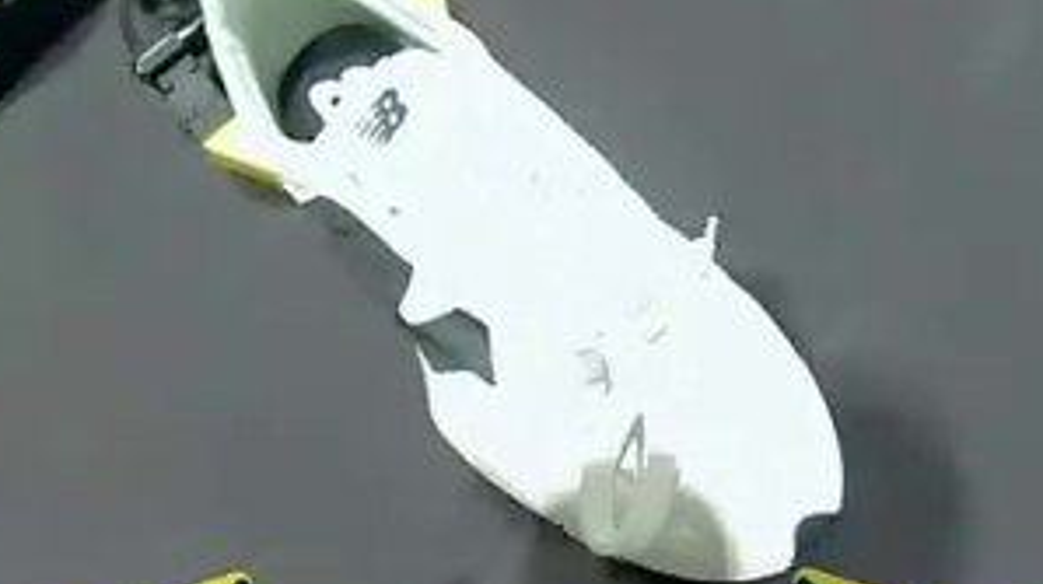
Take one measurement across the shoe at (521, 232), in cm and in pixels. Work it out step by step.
Real size ≈ 8.8 cm
Edges: (421, 363), (589, 144)
Size in the image = √((589 - 421)² + (363 - 144)²) = 276 px
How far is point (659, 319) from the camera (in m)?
0.206
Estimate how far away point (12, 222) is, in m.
0.359
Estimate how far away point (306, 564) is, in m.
0.289
